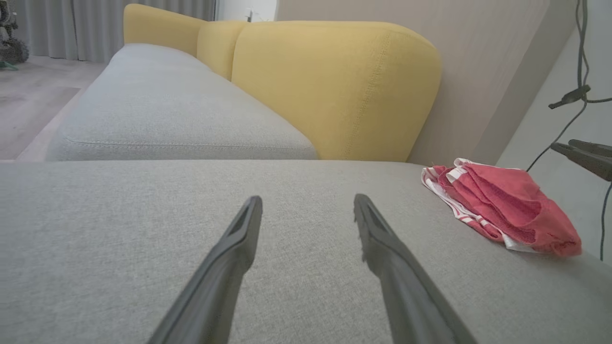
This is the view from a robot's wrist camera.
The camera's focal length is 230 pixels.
[request] What is the true 3D distance from the garment at column 507, row 206 to the spot at column 215, row 23? Use cm.
[reply] 214.5 cm
[request] In this photo, does the garment at column 507, row 206 lie less than 50 cm from the point the shot was taken from?
[reply] Yes
[request] Does the spot at column 100, row 34 appear closer to the camera than the spot at column 197, row 166 in this picture?
[reply] No
[request] How far into the scene is the spot at column 320, row 264, counting from the camera? Use cm.
[reply] 18.9 cm
[request] How far off is the spot at column 455, row 165 from whoever took this picture? Use cm.
[reply] 37.1 cm
[request] What's the depth to the spot at column 435, row 255? Use cm.
[reply] 23.6 cm
